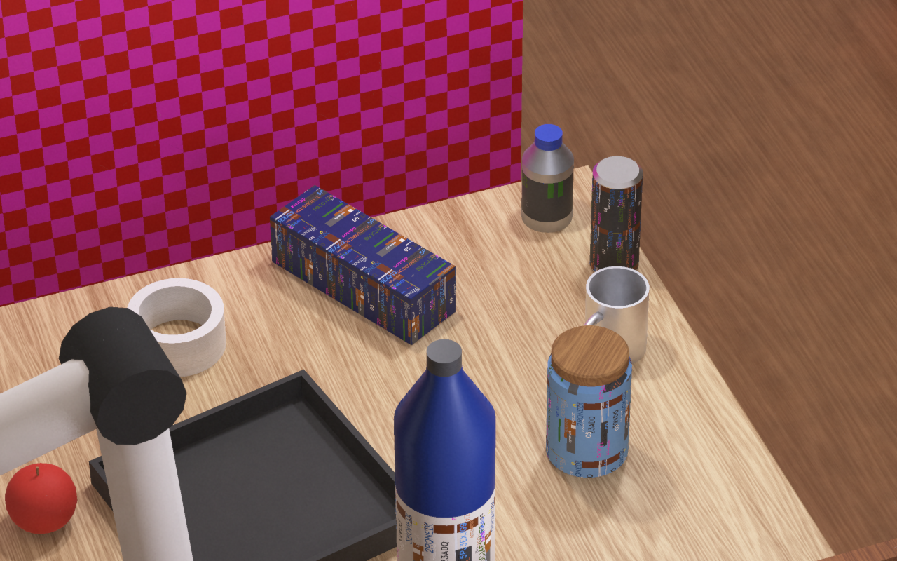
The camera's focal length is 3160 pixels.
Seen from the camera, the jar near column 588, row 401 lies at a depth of 309 centimeters.
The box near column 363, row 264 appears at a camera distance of 331 centimeters.
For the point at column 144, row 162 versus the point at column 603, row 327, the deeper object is the point at column 144, row 162.
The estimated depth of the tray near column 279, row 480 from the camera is 316 centimeters.
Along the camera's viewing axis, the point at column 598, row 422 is 311 centimeters out.
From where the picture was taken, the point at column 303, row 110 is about 365 centimeters away.
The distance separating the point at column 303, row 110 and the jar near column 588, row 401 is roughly 71 centimeters.
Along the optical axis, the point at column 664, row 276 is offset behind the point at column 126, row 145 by 76 centimeters.
